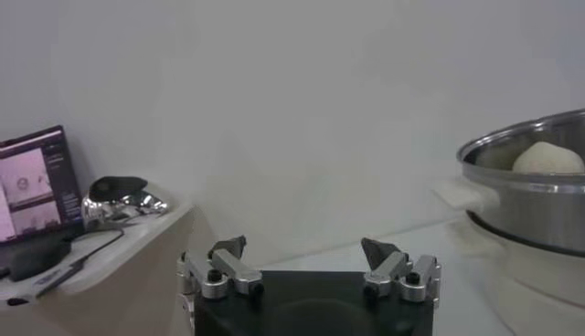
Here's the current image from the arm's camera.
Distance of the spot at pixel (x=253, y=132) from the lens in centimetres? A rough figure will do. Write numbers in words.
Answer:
Sixty-eight centimetres
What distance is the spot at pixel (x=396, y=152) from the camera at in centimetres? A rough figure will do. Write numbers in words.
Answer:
Sixty-six centimetres
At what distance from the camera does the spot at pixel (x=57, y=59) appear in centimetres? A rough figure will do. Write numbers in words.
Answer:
Sixty-eight centimetres
